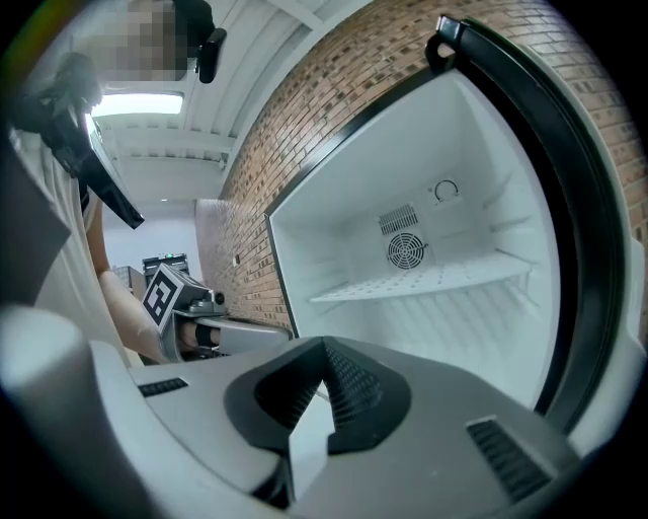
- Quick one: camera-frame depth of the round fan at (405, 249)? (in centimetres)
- 31.8 centimeters
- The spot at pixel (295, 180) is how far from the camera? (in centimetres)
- 24.6 centimeters
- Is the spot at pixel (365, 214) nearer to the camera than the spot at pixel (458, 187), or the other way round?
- the spot at pixel (458, 187)
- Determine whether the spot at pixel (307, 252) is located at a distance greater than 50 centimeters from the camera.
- no
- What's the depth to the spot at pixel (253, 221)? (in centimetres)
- 115.9 centimeters
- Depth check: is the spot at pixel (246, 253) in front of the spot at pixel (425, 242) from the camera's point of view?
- no
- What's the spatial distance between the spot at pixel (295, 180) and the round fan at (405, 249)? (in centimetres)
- 27.1 centimeters
